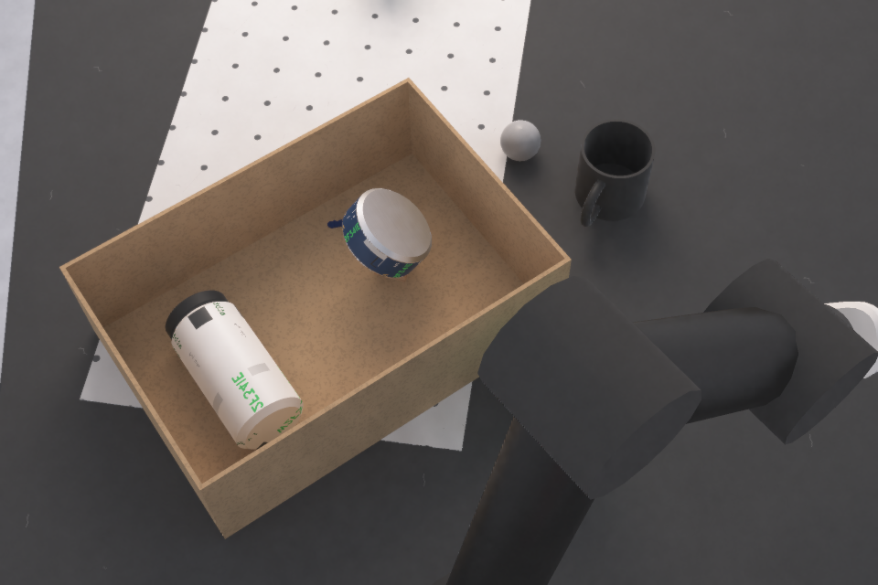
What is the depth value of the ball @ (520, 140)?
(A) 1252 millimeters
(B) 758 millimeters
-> A
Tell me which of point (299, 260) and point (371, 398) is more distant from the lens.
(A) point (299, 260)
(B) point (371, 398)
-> A
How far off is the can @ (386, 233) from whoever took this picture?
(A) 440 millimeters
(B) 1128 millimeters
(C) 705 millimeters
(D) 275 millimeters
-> B
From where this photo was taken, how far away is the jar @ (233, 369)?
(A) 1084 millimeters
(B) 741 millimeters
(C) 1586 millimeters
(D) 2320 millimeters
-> A
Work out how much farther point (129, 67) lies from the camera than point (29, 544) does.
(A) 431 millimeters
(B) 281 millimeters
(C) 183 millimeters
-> B
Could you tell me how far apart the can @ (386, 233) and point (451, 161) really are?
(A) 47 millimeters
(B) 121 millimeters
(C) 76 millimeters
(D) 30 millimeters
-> B
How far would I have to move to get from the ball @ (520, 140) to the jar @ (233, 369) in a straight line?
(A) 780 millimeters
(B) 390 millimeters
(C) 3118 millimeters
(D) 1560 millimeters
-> B
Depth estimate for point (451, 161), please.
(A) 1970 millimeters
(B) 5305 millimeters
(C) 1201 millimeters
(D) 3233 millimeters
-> C
